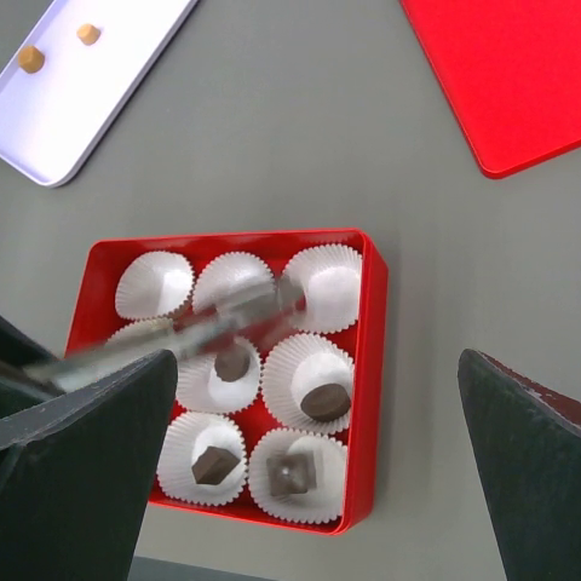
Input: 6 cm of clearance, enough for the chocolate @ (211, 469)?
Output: Yes
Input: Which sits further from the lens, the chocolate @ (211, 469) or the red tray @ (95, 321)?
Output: The red tray
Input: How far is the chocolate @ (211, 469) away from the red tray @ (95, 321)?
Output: Around 16.5 cm
